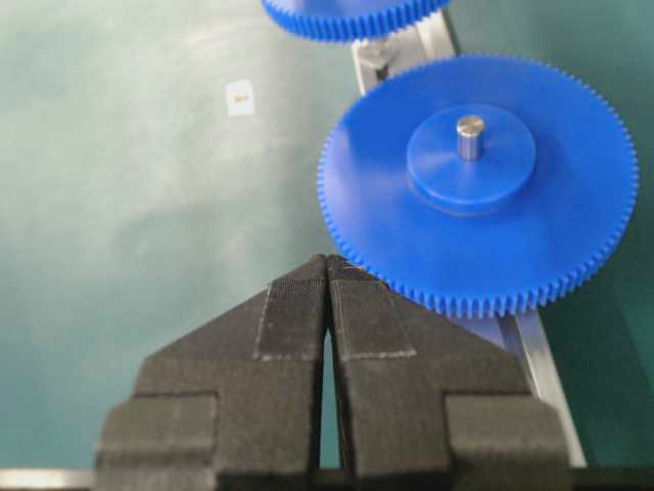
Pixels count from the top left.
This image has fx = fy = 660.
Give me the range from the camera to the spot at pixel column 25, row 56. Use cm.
~51.4 centimeters
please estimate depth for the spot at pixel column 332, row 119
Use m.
~0.417 meters
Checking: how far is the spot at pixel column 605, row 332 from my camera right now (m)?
~0.321 meters
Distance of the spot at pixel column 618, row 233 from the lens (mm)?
~295 millimeters
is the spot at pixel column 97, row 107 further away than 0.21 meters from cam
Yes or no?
yes
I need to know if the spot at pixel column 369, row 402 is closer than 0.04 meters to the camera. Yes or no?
no
